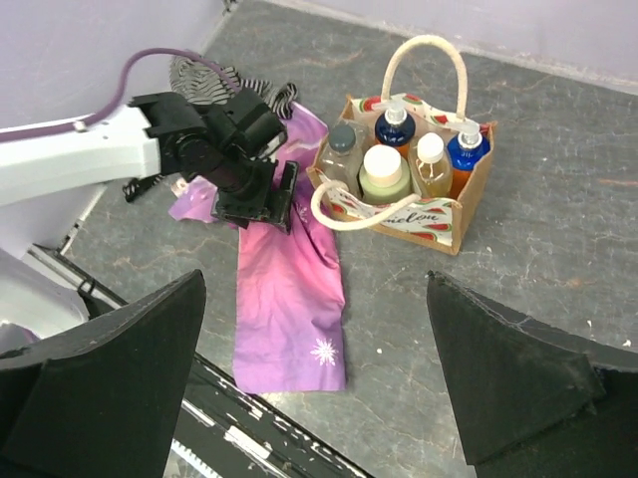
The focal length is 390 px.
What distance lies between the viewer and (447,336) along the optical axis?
0.128 metres

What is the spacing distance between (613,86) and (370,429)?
2.171 feet

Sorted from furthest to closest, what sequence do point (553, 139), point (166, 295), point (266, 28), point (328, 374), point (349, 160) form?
point (266, 28) → point (553, 139) → point (328, 374) → point (349, 160) → point (166, 295)

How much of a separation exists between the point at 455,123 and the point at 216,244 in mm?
440

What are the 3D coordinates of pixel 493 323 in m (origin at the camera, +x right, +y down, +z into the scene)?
(0.043, 0.020, 0.095)

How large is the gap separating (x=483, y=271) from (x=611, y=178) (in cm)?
24.0

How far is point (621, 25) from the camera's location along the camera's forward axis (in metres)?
0.559

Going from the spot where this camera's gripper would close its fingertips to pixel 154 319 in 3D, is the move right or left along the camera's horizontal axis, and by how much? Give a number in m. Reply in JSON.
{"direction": "left", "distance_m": 0.042}

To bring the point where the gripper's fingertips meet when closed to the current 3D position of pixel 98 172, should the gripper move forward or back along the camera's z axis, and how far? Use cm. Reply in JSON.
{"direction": "forward", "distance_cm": 21.9}

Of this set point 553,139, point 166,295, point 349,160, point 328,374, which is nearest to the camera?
point 166,295

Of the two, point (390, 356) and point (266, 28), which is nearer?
point (390, 356)

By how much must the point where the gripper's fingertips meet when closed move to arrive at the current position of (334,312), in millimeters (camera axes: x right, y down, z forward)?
(26, 94, 452)

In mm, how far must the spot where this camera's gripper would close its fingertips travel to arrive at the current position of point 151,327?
64

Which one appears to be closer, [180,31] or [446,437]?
[446,437]

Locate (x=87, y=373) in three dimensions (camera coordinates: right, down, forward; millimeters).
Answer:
(-44, 26, 74)

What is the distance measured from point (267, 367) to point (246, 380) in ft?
0.125

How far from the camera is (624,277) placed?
534mm

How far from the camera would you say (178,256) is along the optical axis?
704mm

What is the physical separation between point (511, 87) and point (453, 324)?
684mm

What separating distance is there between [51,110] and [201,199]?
332mm

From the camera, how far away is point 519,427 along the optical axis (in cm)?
8.2

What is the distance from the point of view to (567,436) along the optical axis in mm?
67

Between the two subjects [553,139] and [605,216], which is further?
[553,139]

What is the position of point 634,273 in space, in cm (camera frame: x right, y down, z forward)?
(43.7, 4.6, 53.2)

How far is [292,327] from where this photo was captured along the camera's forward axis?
0.612 m

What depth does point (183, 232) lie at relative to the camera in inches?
28.30

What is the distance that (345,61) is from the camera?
76.6cm
